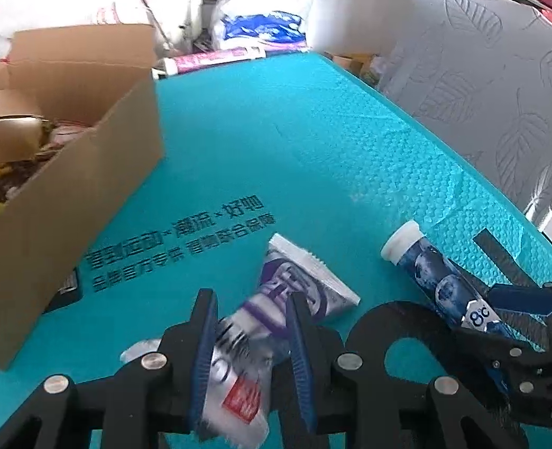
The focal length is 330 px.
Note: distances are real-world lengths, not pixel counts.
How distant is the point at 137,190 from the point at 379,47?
2360mm

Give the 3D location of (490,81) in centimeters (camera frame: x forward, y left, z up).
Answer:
(39.9, -35.1, 22.3)

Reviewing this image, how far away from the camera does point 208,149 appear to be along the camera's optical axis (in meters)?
0.286

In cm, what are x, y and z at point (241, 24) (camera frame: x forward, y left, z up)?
(41.7, 4.6, 29.8)

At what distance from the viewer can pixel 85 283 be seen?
0.187m

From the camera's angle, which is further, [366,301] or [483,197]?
[483,197]

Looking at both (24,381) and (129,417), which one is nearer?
(129,417)

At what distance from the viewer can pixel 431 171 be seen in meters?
0.288

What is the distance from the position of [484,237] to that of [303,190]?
0.164 metres

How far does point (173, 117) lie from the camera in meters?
0.319

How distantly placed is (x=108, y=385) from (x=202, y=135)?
0.271 meters

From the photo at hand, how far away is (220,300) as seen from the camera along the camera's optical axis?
0.627 feet

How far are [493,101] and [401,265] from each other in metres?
0.397

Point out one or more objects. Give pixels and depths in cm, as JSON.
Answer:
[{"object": "silver-and-purple snack packet", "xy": [265, 305], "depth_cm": 13.5}, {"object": "tube", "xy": [434, 277], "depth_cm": 18.1}, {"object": "teal counter", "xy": [302, 156], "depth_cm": 29.0}, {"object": "open cardboard box", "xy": [1, 188], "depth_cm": 20.3}]

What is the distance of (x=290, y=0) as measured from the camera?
433mm

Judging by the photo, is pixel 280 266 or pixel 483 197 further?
pixel 483 197

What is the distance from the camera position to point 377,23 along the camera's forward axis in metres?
1.902

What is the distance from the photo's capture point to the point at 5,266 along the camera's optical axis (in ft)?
0.413
